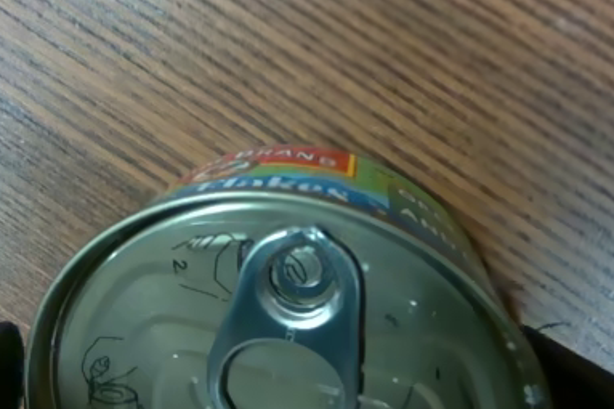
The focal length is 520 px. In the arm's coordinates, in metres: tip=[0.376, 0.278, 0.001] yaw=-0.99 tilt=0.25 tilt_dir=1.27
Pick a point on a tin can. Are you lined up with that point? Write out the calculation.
Tin can: pixel (284, 329)
Spot straight below the gripper: (261, 350)
Offset right in the image ~ 0.007 m
Offset up in the image ~ 0.017 m
Image right, in the arm's axes = (cos(yaw), sin(yaw)) = (cos(-0.99), sin(-0.99)) = (0.549, -0.836)
Image up, in the arm's axes = (-sin(yaw), cos(yaw)) = (0.836, 0.549)
Move = offset right * image right + offset up * image up = 0.007 * (0.549, -0.836) + 0.017 * (0.836, 0.549) = (0.018, 0.003) m
Goal = tip + move = (0.376, 0.278) + (0.018, 0.003) = (0.394, 0.281) m
Length of the move = sqrt(0.018**2 + 0.003**2) = 0.018 m
Lined up (within 0.02 m)? 0.018 < 0.02, so yes
